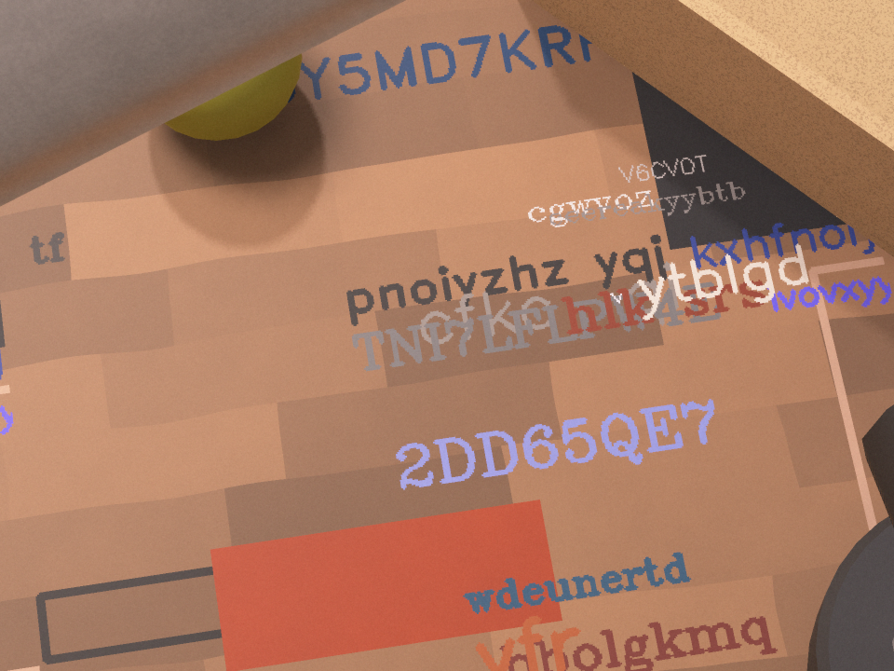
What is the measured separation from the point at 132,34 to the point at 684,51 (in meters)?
0.735

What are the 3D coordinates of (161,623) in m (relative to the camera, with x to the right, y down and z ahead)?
(-0.107, 0.108, 1.049)

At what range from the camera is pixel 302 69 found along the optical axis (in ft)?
3.755

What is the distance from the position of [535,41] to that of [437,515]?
0.693ft

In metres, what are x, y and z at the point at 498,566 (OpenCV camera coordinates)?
(0.020, 0.087, 1.059)

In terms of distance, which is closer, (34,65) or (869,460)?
(34,65)

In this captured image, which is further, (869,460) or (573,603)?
(573,603)

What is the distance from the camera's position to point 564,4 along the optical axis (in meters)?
1.140

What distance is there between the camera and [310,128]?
1134mm

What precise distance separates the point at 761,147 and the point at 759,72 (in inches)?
2.11

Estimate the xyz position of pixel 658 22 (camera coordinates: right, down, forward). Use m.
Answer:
(0.083, -0.123, 1.096)

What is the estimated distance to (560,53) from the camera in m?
1.148

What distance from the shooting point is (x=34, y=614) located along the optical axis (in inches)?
41.37

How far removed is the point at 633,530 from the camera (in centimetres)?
106.5

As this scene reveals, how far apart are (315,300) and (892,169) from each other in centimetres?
23.1

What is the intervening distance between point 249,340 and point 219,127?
3.33 inches

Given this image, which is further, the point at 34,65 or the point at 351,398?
the point at 351,398

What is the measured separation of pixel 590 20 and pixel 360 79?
0.318 feet

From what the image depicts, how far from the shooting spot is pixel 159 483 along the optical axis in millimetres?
1072

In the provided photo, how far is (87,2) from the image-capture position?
0.377 meters

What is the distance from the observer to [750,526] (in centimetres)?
106.6

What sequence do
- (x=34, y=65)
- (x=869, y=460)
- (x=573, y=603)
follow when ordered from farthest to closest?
(x=573, y=603) > (x=869, y=460) > (x=34, y=65)

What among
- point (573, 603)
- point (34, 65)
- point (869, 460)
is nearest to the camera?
point (34, 65)
